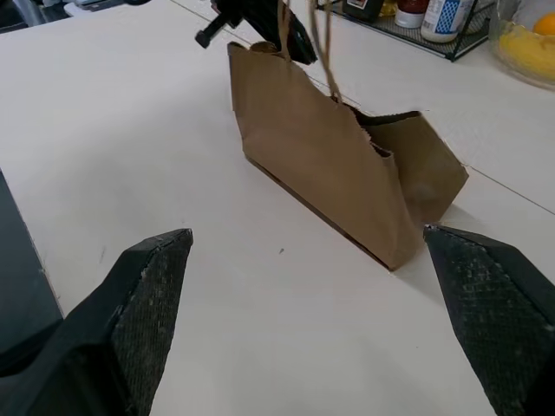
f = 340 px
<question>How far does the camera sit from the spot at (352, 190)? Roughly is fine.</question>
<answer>10 in.</answer>
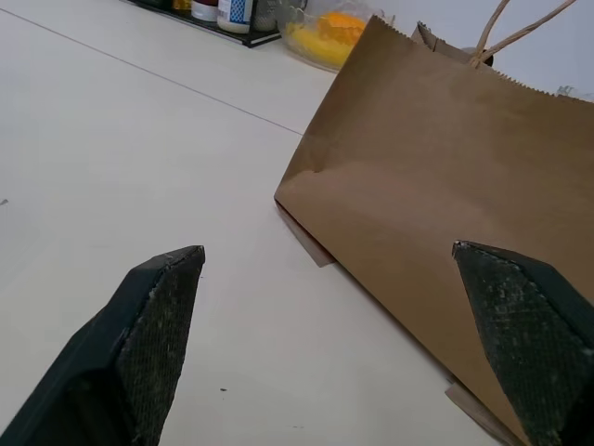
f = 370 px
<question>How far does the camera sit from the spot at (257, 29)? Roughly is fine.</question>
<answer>24 in.</answer>
